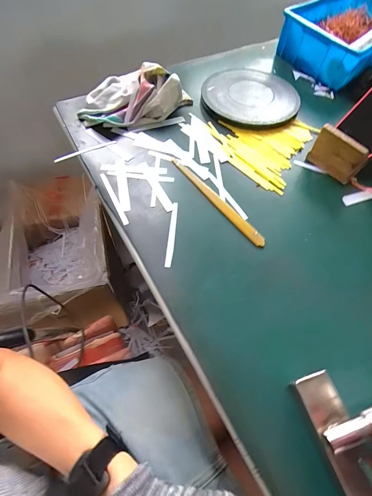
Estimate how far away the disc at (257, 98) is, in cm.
58.6
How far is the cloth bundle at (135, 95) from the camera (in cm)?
51.5
